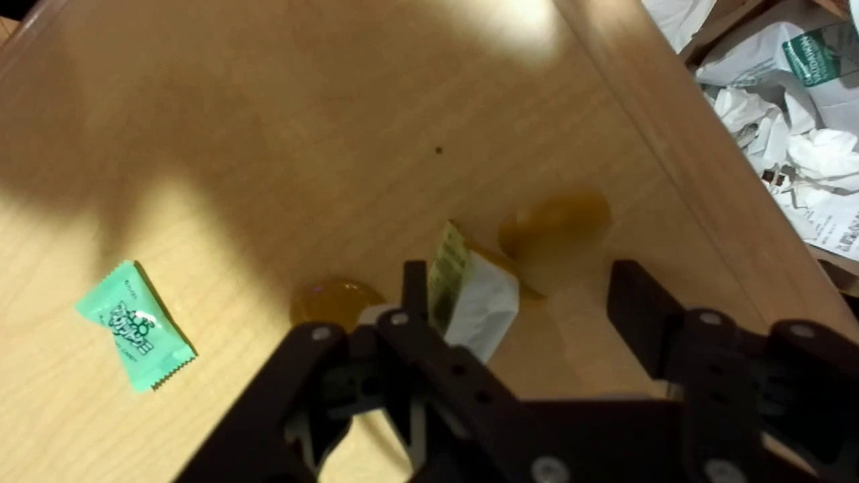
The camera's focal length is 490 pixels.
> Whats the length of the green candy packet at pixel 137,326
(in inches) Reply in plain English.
A ruler laid along the green candy packet at pixel 137,326 would read about 2.3 in.
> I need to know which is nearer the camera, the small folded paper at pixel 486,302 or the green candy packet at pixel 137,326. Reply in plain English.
Looking at the small folded paper at pixel 486,302 and the green candy packet at pixel 137,326, what sits nearer the lens is the small folded paper.
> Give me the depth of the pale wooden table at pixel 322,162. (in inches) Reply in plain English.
From the look of it, the pale wooden table at pixel 322,162 is 8.0 in from the camera.
